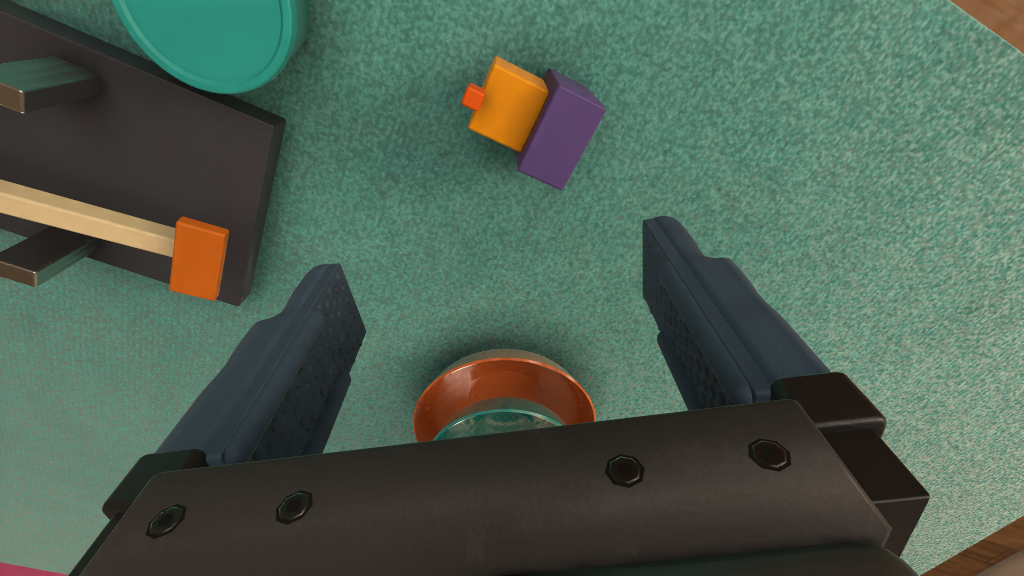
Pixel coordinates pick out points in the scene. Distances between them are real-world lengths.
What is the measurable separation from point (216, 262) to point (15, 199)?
0.12 metres

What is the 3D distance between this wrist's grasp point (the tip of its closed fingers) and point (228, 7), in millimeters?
263

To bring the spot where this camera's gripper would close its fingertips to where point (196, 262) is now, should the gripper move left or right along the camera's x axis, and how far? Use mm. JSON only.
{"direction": "left", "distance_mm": 216}

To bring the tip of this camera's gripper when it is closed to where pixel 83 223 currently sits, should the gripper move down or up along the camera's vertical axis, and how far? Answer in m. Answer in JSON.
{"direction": "up", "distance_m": 0.040}

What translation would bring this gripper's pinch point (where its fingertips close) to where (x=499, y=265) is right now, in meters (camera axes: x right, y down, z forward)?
(-0.006, -0.018, 0.290)

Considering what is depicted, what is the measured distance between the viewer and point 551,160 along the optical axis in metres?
0.31

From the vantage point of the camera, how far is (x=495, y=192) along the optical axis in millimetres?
405

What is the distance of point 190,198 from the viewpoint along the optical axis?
37.8 centimetres

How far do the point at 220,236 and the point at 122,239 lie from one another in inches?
2.69

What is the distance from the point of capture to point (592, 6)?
0.33 meters

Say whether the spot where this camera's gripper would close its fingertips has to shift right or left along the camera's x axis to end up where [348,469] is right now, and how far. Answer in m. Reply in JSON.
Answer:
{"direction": "left", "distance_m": 0.017}

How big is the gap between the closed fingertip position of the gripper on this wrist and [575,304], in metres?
0.32

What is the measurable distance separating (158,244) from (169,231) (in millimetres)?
12

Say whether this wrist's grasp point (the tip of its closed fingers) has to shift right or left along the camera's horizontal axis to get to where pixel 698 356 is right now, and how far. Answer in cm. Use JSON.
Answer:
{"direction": "right", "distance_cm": 4.7}

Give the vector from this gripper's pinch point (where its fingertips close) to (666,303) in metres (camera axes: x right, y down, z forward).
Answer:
(0.047, 0.007, -0.026)

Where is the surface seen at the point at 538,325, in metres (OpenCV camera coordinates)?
(0.027, 0.038, 0.481)

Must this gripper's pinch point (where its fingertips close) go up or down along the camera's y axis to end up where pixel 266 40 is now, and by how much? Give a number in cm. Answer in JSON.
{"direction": "up", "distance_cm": 14.9}

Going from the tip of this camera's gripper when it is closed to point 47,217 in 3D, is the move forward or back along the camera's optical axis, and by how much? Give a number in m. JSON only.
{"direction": "forward", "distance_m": 0.153}

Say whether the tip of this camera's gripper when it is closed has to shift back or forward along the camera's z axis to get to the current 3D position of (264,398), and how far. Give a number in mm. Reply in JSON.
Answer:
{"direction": "back", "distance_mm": 55}

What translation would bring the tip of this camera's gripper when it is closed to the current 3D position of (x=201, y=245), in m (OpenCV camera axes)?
(-0.208, -0.026, 0.168)
